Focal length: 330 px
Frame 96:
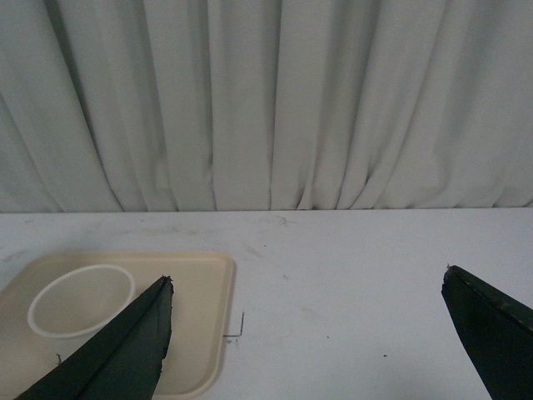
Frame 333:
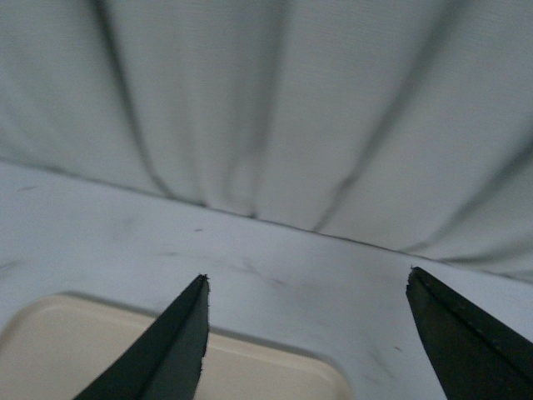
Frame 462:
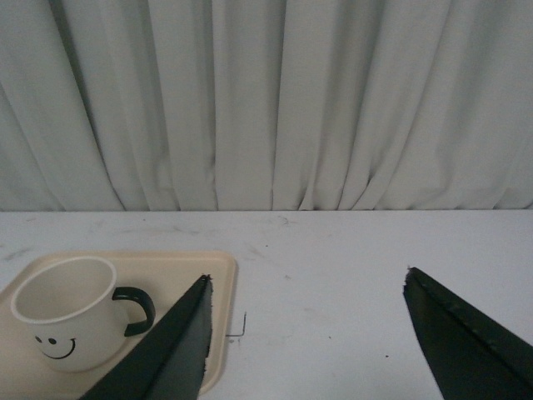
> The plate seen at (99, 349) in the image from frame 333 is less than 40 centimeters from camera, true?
Yes
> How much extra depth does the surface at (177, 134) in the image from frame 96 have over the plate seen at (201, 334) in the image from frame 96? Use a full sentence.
Along the optical axis, the surface at (177, 134) in the image from frame 96 lies beyond the plate seen at (201, 334) in the image from frame 96 by 12.0 centimeters.
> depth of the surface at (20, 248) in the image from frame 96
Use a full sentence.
The surface at (20, 248) in the image from frame 96 appears at a camera distance of 53.8 centimeters.
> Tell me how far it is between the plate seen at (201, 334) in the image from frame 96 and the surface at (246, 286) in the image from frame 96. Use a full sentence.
The Euclidean distance from the plate seen at (201, 334) in the image from frame 96 to the surface at (246, 286) in the image from frame 96 measures 9.6 centimeters.
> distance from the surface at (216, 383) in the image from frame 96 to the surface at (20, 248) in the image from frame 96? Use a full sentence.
The surface at (216, 383) in the image from frame 96 and the surface at (20, 248) in the image from frame 96 are 42.0 centimeters apart.
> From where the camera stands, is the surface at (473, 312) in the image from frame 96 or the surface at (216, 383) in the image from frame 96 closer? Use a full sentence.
Between the surface at (473, 312) in the image from frame 96 and the surface at (216, 383) in the image from frame 96, the lens is nearest to the surface at (473, 312) in the image from frame 96.
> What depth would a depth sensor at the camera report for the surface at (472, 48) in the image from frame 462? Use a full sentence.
Looking through the camera, the surface at (472, 48) in the image from frame 462 is about 46.1 centimeters away.
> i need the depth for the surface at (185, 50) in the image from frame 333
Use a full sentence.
The camera sees the surface at (185, 50) in the image from frame 333 at a depth of 17.6 centimeters.
